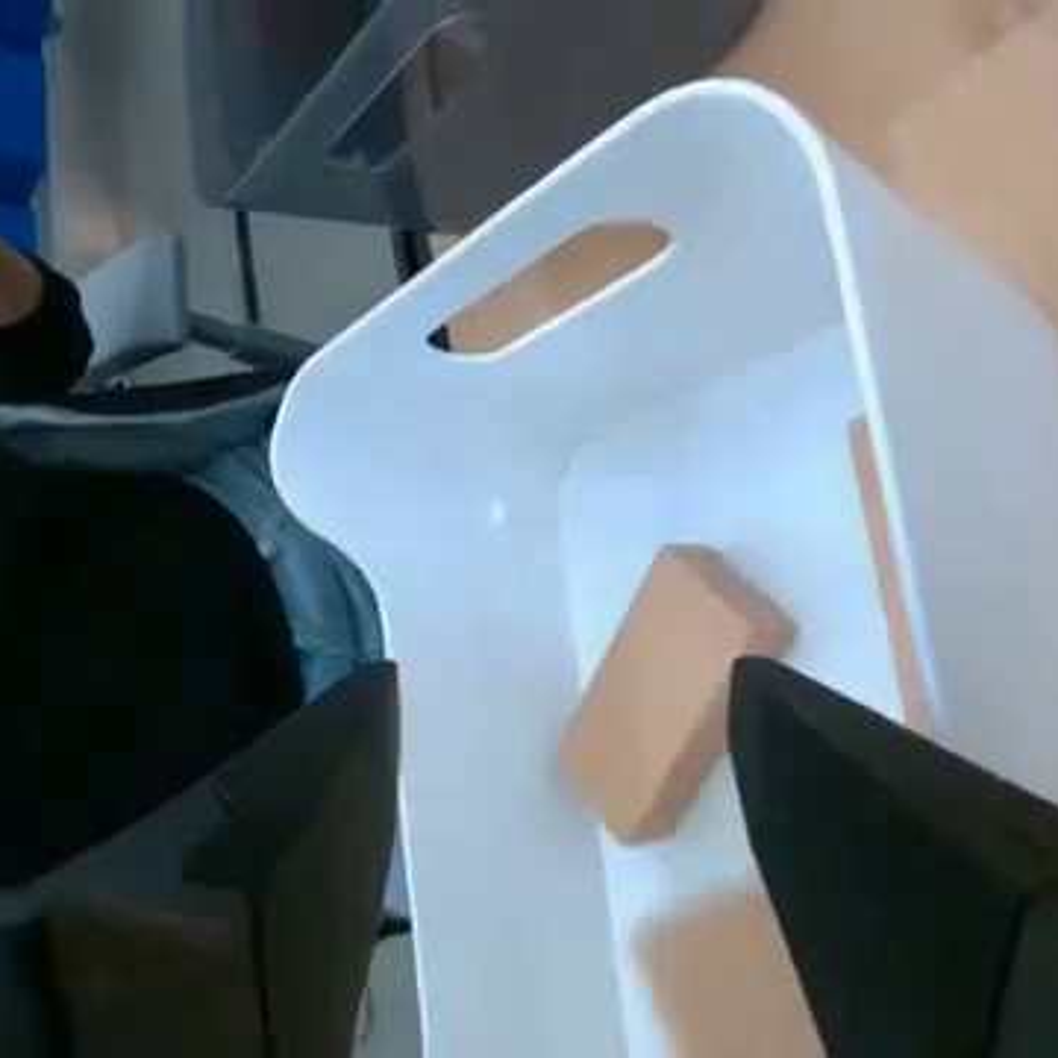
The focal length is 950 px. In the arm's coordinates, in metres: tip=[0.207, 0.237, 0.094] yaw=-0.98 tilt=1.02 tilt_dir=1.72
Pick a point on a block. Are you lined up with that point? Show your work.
Block: pixel (645, 739)
Where the gripper would land if it went straight down: (990, 646)
Gap right in the picture ≈ -0.064 m
Gap up in the picture ≈ -0.024 m
Picture right, in the arm's axes = (cos(yaw), sin(yaw)) = (cos(-0.98), sin(-0.98)) = (0.557, -0.830)
Picture up, in the arm's axes = (-sin(yaw), cos(yaw)) = (0.830, 0.557)
Move = gap right × picture right + gap up × picture up = -0.064 × (0.557, -0.830) + (-0.024) × (0.830, 0.557) = (-0.056, 0.040) m
New position = tip + move = (0.207, 0.237) + (-0.056, 0.040) = (0.151, 0.277) m
Distance to move = √((-0.056)² + 0.040²) = 0.069 m
Lined up (within 0.02 m)? 0.069 ≥ 0.02, so no
